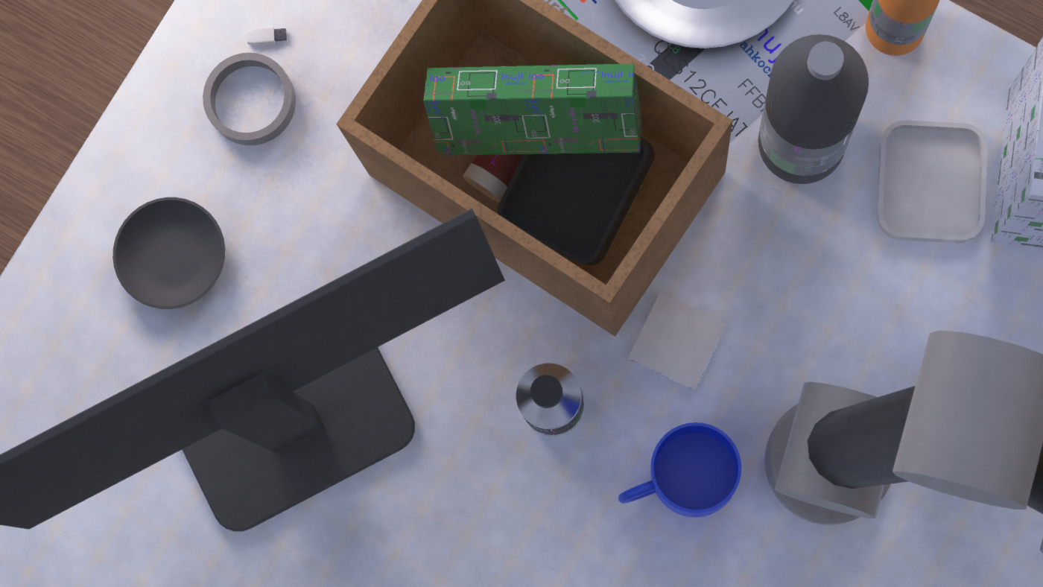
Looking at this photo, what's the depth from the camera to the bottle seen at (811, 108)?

about 1.8m

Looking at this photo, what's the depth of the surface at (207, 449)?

about 2.1m

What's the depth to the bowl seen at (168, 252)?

about 2.1m

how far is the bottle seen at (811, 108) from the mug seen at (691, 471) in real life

about 0.4m

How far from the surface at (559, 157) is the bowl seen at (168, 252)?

about 0.4m

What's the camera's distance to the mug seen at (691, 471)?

about 2.1m

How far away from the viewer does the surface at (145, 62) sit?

about 2.2m

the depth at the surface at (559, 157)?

about 2.1m

